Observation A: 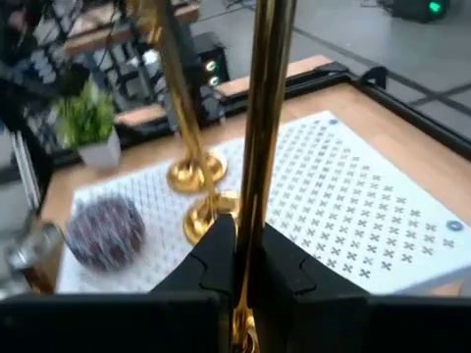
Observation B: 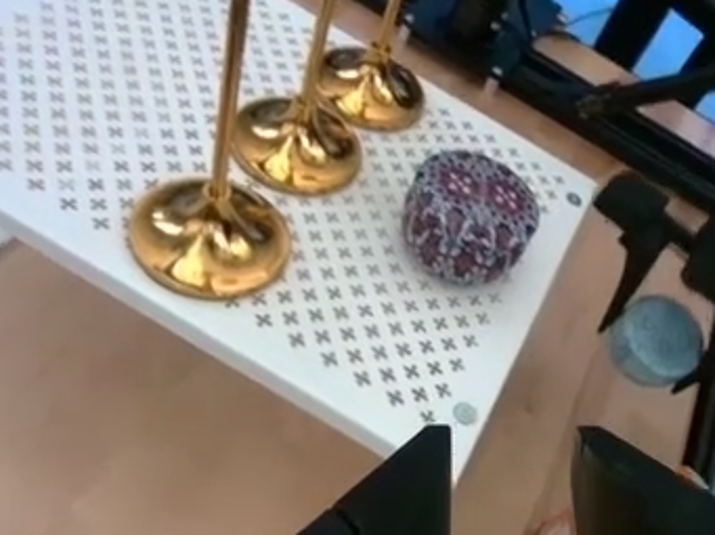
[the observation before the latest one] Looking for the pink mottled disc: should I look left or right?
left
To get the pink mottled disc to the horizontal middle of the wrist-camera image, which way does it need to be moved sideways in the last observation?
left
